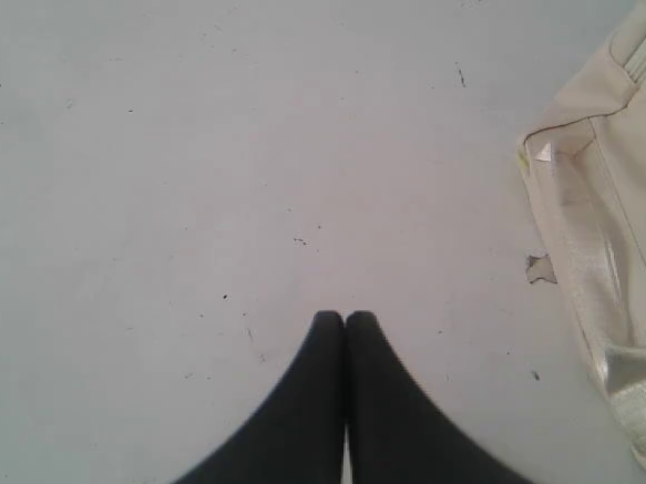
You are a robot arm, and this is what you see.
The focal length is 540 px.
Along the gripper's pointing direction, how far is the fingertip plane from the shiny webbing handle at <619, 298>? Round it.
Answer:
I'd say 11 cm.
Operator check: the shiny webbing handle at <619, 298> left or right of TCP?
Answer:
For the shiny webbing handle at <619, 298>, it's right.
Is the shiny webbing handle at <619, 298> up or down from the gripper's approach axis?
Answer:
The gripper should go down.
